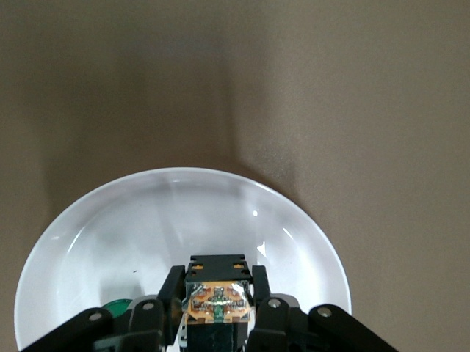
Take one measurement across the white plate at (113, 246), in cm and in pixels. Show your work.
Physical size: about 15.8 cm
Opposite edges: (24, 266), (322, 233)
Size in the image = sqrt((322 - 24)^2 + (266 - 233)^2) = 300 px
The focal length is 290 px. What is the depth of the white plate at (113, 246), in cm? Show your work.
Depth = focal length * physical size / size in the image = 290 * 15.8 / 300 = 15.3 cm
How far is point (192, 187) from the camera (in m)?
0.151
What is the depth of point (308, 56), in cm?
14.9
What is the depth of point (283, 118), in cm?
15.5
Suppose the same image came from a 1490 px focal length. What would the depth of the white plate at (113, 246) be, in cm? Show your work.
Depth = focal length * physical size / size in the image = 1490 * 15.8 / 300 = 78.5 cm
